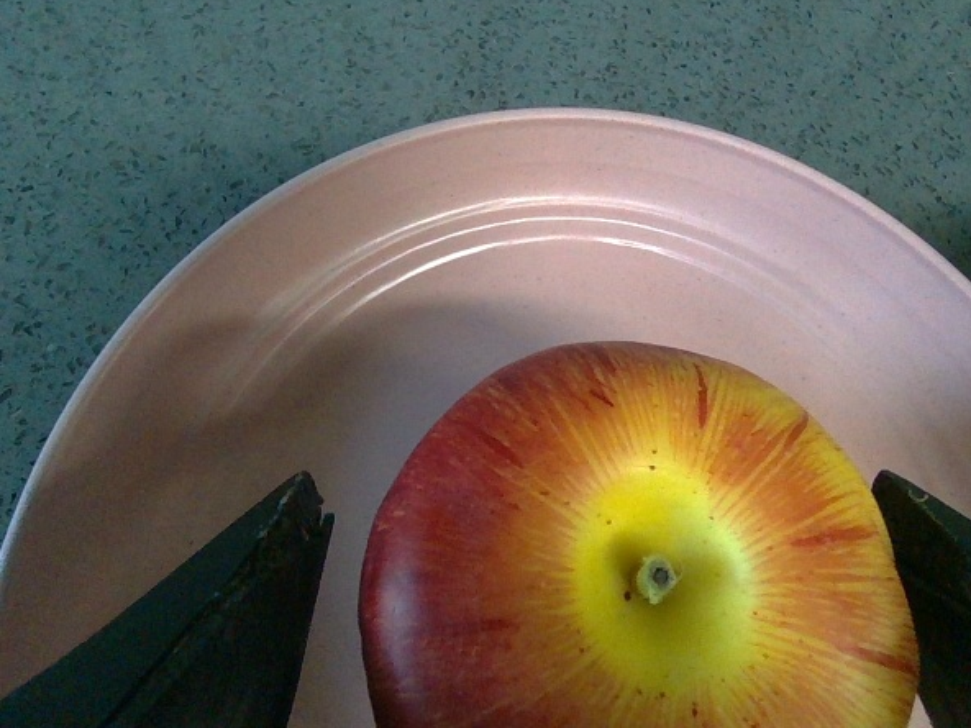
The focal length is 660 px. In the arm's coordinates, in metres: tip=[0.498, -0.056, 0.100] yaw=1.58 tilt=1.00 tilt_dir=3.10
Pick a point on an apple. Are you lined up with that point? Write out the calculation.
Apple: at (656, 550)
Spot straight below the gripper: (581, 481)
Error right in the picture ≈ 0.003 m
Error up in the picture ≈ -0.014 m
Picture right, in the arm's axes = (cos(yaw), sin(yaw)) = (cos(1.58), sin(1.58)) = (-0.009, 1.000)
Picture up, in the arm's axes = (-sin(yaw), cos(yaw)) = (-1.000, -0.009)
Move = error right · picture right + error up · picture up = 0.003 · (-0.009, 1.000) + (-0.014) · (-1.000, -0.009) = (0.014, 0.003) m
Goal = tip + move = (0.498, -0.056) + (0.014, 0.003) = (0.512, -0.053) m
Distance to move = √(0.014² + 0.003²) = 0.014 m
Lined up (within 0.02 m)? 0.014 < 0.02, so yes
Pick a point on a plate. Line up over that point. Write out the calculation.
Plate: at (494, 254)
Spot straight below the gripper: (581, 481)
Error right in the picture ≈ -0.014 m
Error up in the picture ≈ 0.058 m
Picture right, in the arm's axes = (cos(yaw), sin(yaw)) = (cos(1.58), sin(1.58)) = (-0.009, 1.000)
Picture up, in the arm's axes = (-sin(yaw), cos(yaw)) = (-1.000, -0.009)
Move = error right · picture right + error up · picture up = -0.014 · (-0.009, 1.000) + 0.058 · (-1.000, -0.009) = (-0.058, -0.015) m
Goal = tip + move = (0.498, -0.056) + (-0.058, -0.015) = (0.440, -0.071) m
Distance to move = √((-0.058)² + (-0.015)²) = 0.060 m
Lined up before the move (within 0.02 m)? 0.060 ≥ 0.02, so no
